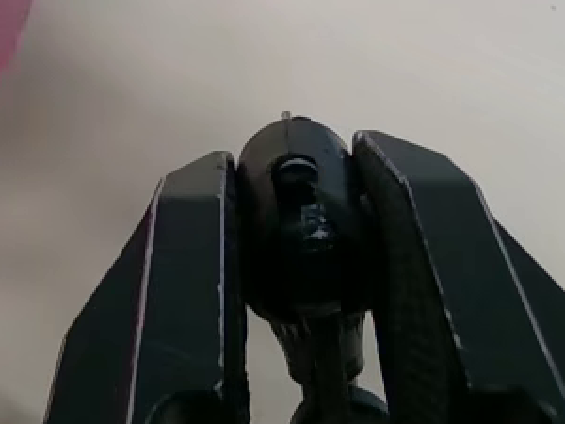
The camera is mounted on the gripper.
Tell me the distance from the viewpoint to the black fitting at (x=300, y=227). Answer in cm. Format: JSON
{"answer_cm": 8}

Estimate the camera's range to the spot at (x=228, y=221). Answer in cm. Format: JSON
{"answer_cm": 8}

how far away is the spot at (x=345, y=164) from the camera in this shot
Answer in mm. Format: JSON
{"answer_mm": 94}

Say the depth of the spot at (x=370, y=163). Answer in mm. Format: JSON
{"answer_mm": 93}

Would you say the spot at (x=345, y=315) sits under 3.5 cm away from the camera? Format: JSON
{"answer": false}

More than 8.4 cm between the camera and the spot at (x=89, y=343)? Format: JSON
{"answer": false}

